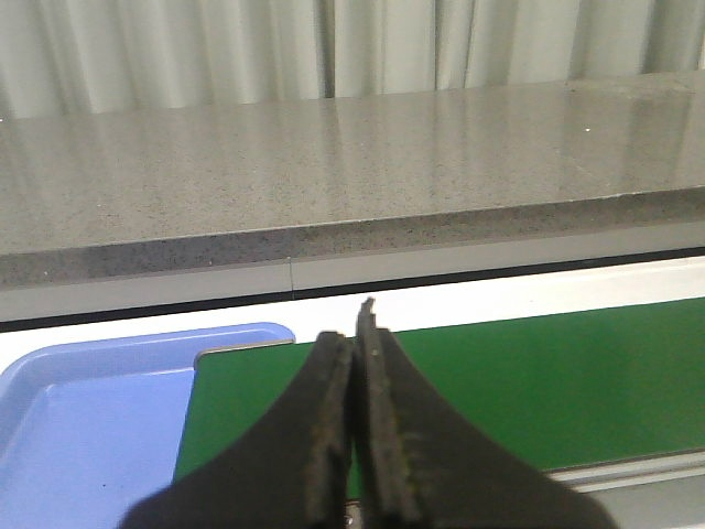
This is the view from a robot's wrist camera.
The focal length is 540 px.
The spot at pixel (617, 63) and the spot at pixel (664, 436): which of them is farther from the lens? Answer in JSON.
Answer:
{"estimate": "spot at pixel (617, 63)"}
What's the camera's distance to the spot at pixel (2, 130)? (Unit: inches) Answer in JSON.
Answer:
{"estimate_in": 40.3}
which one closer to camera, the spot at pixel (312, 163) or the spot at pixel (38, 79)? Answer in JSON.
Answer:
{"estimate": "spot at pixel (312, 163)"}
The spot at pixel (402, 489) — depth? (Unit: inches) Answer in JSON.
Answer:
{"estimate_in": 2.6}
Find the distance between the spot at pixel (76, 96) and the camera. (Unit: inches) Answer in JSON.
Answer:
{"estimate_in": 44.0}
